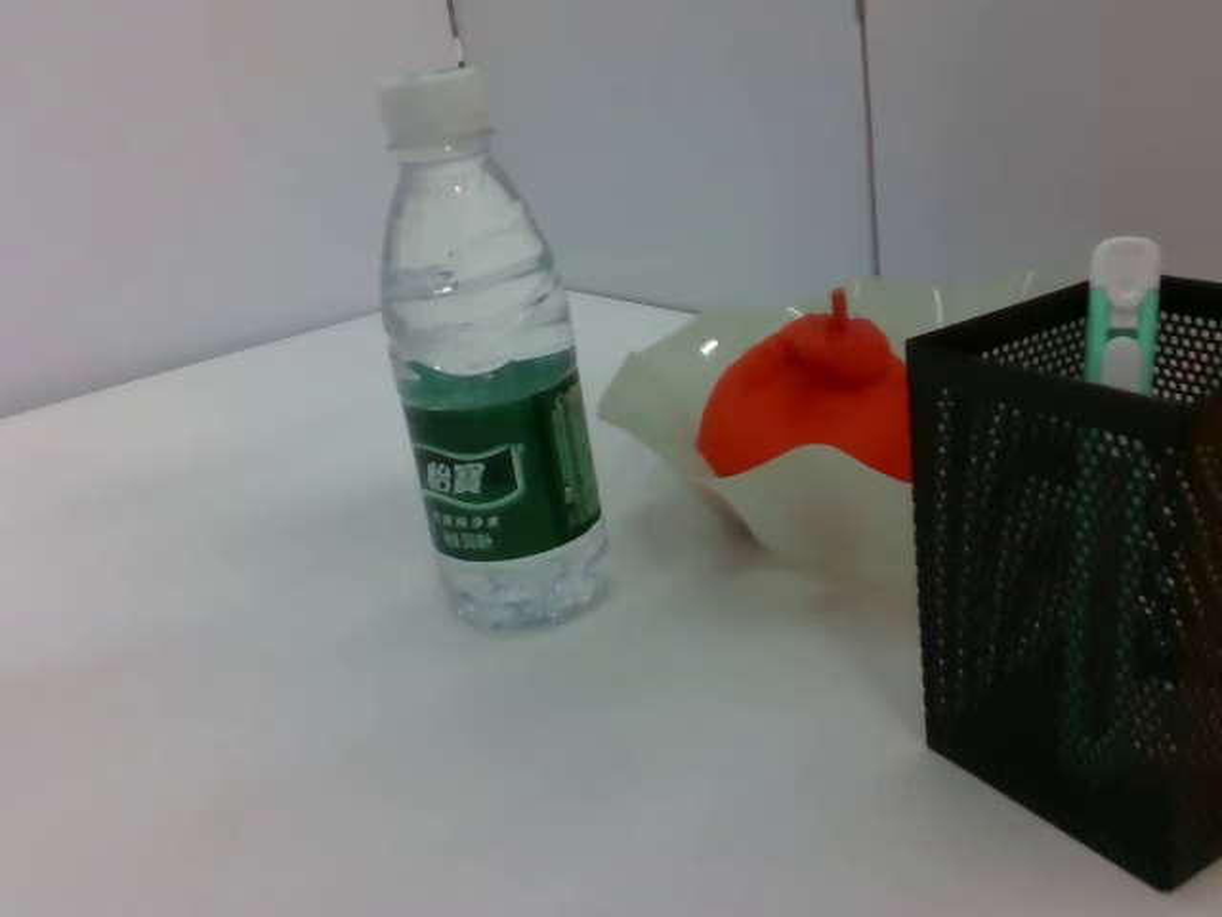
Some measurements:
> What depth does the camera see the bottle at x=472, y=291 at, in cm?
35.2 centimeters
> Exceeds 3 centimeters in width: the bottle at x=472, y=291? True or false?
True
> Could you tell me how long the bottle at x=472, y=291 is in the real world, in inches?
7.0 inches
